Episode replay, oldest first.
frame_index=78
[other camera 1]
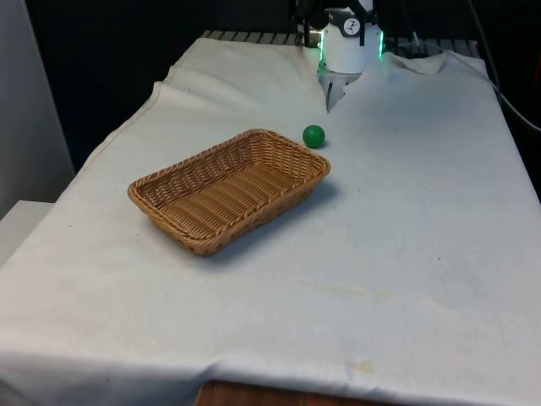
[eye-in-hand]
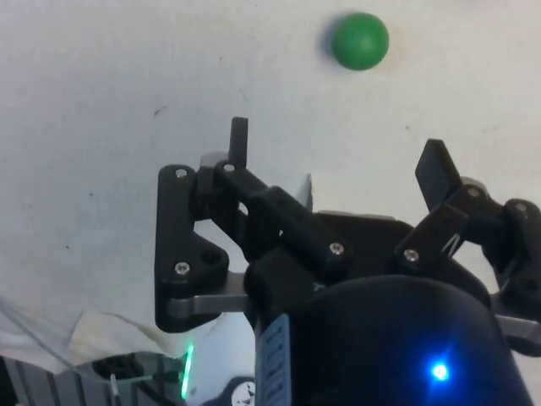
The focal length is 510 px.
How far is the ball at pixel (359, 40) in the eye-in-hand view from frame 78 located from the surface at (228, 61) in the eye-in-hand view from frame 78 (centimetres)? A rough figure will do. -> Around 12cm, point to point.
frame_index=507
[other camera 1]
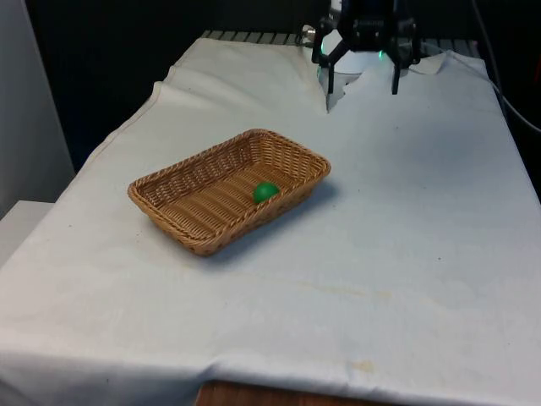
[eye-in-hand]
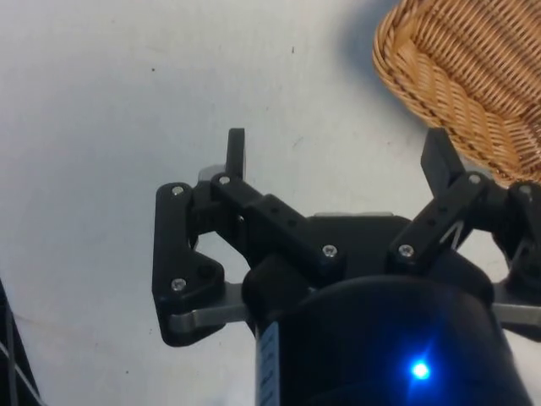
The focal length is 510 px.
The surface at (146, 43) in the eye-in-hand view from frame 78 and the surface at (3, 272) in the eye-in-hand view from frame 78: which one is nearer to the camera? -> Going with the surface at (146, 43) in the eye-in-hand view from frame 78.
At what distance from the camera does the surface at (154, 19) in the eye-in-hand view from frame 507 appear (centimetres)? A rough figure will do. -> It's 40cm away.
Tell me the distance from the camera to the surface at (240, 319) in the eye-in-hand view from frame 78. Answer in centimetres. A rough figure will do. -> Roughly 58cm.
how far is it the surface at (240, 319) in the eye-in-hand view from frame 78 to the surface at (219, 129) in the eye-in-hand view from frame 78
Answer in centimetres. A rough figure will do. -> 23cm or so.
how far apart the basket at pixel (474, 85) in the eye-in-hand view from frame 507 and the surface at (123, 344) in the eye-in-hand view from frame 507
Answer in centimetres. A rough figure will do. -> roughly 48cm
